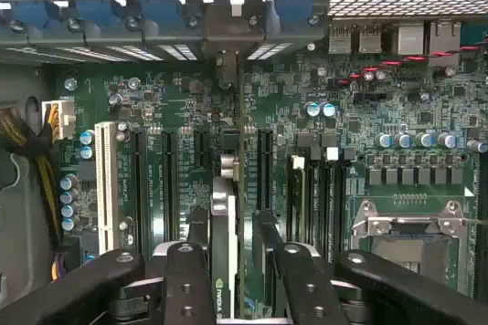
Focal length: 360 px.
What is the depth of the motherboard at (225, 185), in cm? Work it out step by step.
Physical span ≈ 27.4 cm
Endpoints: (61, 200), (479, 162)
Span in the image = √((479 − 61)² + (200 − 162)²) = 420 px
Depth = focal length × physical span / span in the image = 360 × 27.4 / 420 = 23.5 cm
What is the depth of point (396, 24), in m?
0.203
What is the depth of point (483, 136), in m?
0.231
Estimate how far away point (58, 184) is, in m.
0.235
